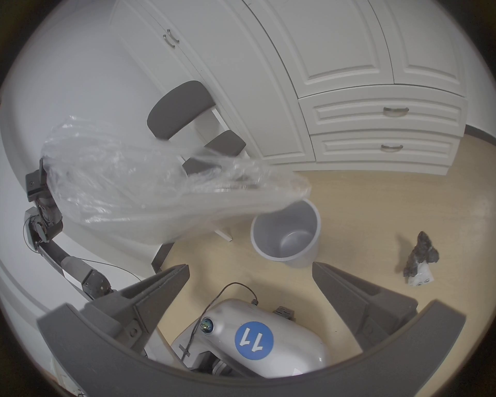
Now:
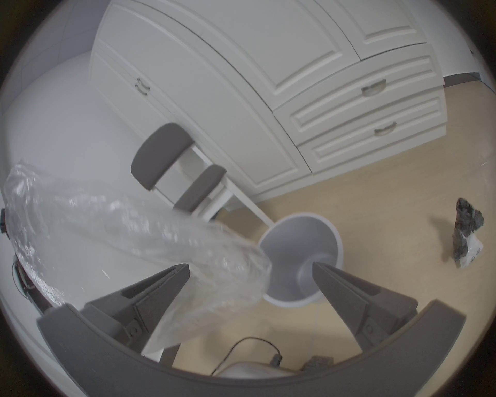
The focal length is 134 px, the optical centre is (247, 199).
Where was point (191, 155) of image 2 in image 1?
[209, 116]
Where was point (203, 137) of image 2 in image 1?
[225, 102]
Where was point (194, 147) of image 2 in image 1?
[214, 110]
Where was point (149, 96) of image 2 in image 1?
[177, 49]
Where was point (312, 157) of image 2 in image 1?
[320, 148]
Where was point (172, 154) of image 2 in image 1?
[191, 112]
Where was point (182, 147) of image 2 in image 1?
[203, 107]
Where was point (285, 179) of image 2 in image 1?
[291, 159]
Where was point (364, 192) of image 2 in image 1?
[353, 193]
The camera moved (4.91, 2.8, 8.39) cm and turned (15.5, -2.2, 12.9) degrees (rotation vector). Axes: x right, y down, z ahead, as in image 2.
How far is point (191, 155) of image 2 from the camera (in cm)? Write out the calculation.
Same point in image 1: (209, 116)
Lens distortion: too large to triangulate
Estimated depth ≈ 77.9 cm
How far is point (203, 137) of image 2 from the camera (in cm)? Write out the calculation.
Same point in image 1: (225, 102)
Lens distortion: too large to triangulate
Estimated depth ≈ 66.7 cm
